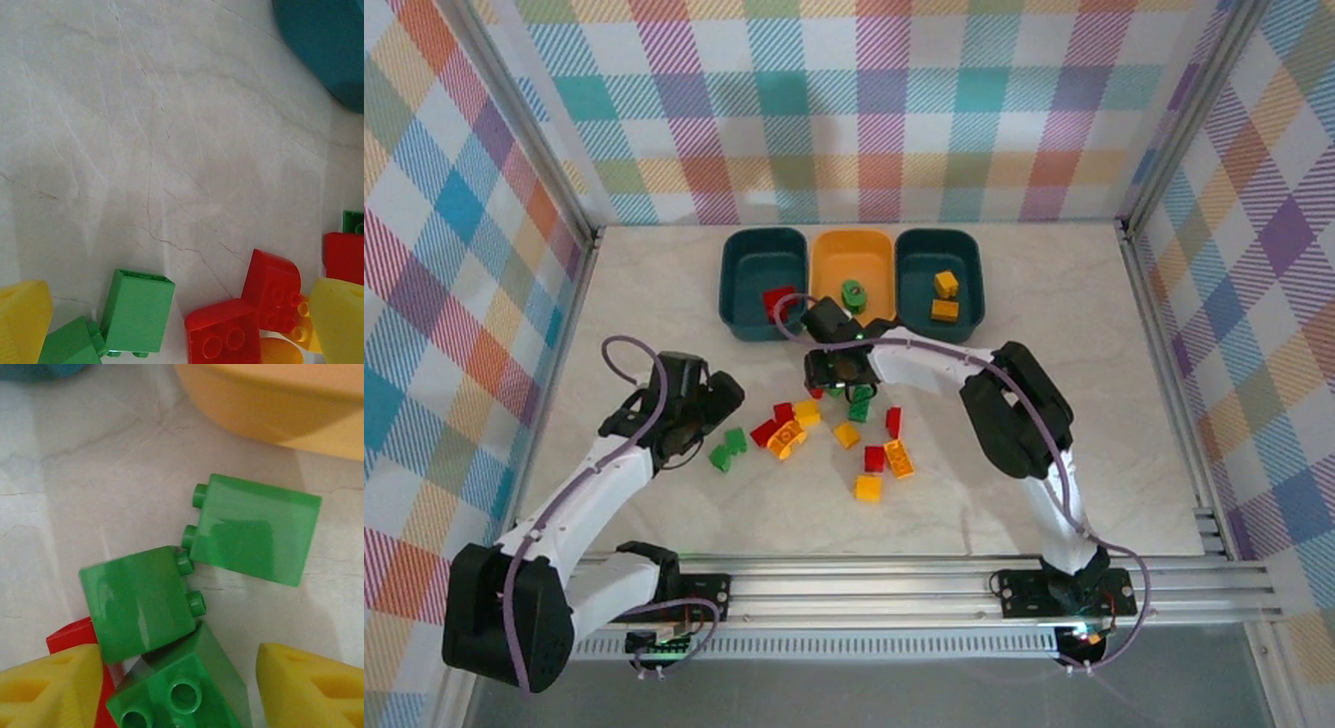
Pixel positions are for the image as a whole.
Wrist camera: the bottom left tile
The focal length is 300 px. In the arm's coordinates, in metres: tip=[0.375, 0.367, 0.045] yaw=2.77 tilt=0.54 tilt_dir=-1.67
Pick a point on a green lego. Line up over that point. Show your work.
Green lego: pixel (189, 695)
Where the gripper would land: (178, 659)
Error right in the picture ≈ 0.005 m
Error up in the picture ≈ -0.005 m
Picture right, in the arm's axes = (cos(yaw), sin(yaw)) = (cos(2.77), sin(2.77)) = (-0.932, 0.363)
Picture up, in the arm's axes = (-sin(yaw), cos(yaw)) = (-0.363, -0.932)
Move = error right × picture right + error up × picture up = 0.005 × (-0.932, 0.363) + (-0.005) × (-0.363, -0.932) = (-0.003, 0.006) m
New position = tip + move = (0.375, 0.367) + (-0.003, 0.006) = (0.372, 0.373) m
Distance to move = √((-0.003)² + 0.006²) = 0.007 m
Lined up before the move (within 0.02 m)? 0.007 < 0.02, so yes
